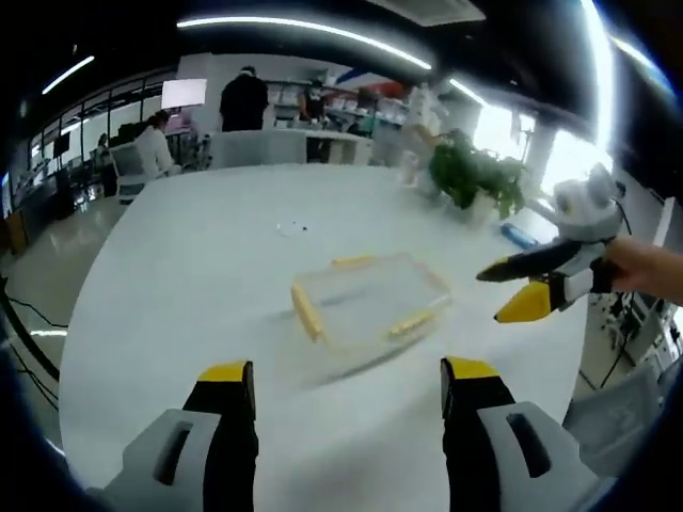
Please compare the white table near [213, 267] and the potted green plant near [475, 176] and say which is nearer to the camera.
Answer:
The white table, I think.
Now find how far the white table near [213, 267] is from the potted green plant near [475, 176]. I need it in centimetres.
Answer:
~71.9 cm
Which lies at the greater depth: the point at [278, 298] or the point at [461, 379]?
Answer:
The point at [278, 298] is the more distant one.
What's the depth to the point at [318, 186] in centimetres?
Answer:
It's 71.5 cm away.
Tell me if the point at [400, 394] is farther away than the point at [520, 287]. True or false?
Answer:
false
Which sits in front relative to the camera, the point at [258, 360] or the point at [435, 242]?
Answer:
That's the point at [258, 360].
